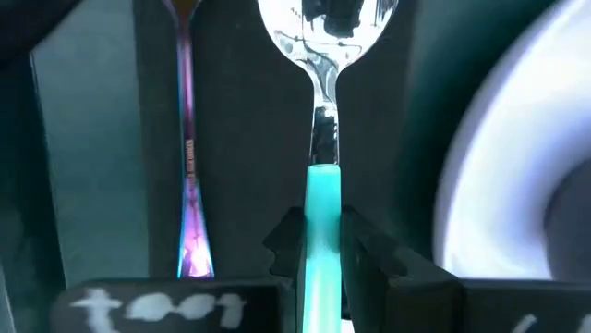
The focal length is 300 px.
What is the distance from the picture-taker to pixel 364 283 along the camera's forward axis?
7.6cm

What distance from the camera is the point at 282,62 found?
5.38 inches

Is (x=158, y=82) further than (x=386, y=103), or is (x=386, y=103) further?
(x=386, y=103)

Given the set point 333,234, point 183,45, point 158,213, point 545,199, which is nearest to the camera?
point 333,234

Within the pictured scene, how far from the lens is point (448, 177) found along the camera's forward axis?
0.139 metres

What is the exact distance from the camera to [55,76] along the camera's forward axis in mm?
120

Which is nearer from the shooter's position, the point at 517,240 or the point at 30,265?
the point at 30,265

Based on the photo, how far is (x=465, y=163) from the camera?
0.134 metres

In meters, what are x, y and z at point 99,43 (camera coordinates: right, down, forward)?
(-0.081, -0.052, 0.121)

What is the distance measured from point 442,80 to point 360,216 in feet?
0.333

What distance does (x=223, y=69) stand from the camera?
0.132 m

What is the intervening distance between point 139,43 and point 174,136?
0.040 metres

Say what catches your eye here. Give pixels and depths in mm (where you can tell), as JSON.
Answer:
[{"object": "teal-handled spoon", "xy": [322, 139]}, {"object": "fork", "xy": [187, 158], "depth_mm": 140}, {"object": "black rectangle", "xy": [249, 120], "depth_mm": 143}]

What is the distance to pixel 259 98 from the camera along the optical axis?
141 mm

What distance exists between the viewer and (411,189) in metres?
0.171

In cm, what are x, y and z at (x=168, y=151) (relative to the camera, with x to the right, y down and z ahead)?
(-6.0, -0.8, 13.8)

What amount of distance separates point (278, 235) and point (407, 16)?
123mm
